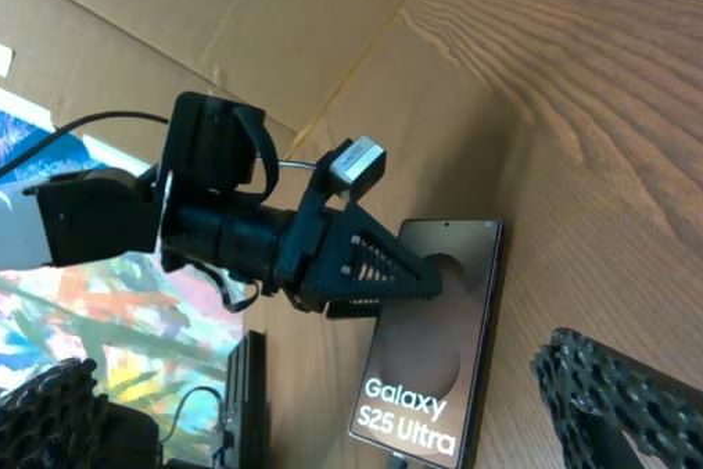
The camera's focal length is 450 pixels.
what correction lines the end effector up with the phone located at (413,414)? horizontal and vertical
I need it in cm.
7.2 centimeters right, then 16.6 centimeters down.

